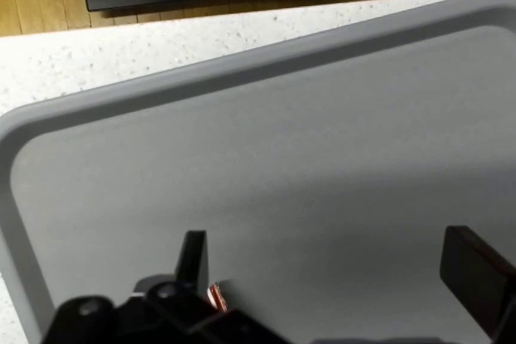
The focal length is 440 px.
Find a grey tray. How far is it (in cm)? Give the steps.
Position in the image: (375, 131)
Opposite edges: (257, 49), (329, 337)
Apparent size = √((329 - 257)² + (337 - 49)²) = 297 px
Physical size ≈ 22.2 cm
Distance from the camera = focal length · physical size / apparent size = 440 · 22.2 / 297 = 32.9 cm
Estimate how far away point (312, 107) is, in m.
0.303
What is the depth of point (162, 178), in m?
0.312
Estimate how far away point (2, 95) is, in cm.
29.8
